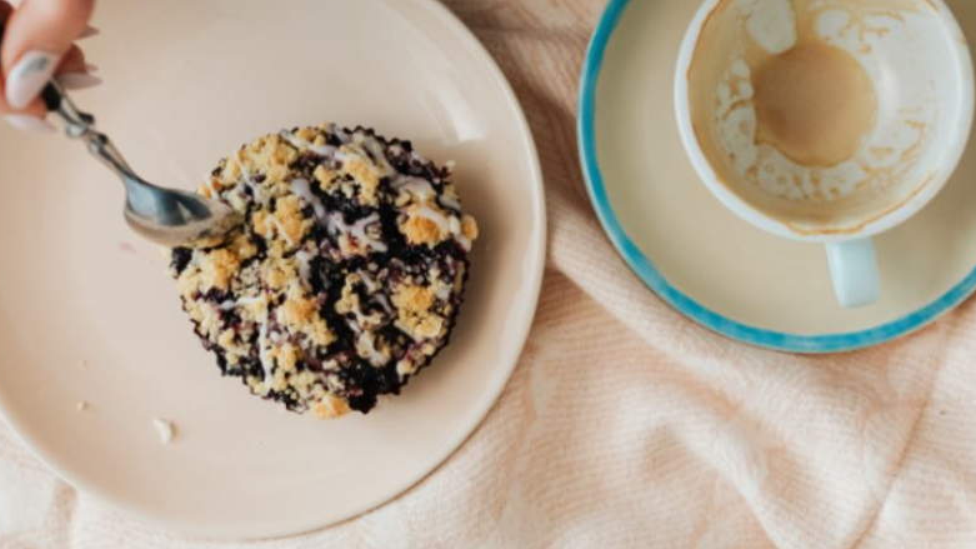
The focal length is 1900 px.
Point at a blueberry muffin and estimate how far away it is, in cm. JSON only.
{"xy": [329, 269], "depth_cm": 60.5}
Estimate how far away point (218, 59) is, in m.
0.648
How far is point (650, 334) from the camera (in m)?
0.625
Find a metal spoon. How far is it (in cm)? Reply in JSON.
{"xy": [139, 194], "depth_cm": 60.3}
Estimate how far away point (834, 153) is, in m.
0.629
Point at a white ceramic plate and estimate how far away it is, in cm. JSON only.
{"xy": [120, 293], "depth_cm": 64.2}
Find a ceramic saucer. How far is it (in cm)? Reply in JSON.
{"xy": [744, 253], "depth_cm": 62.7}
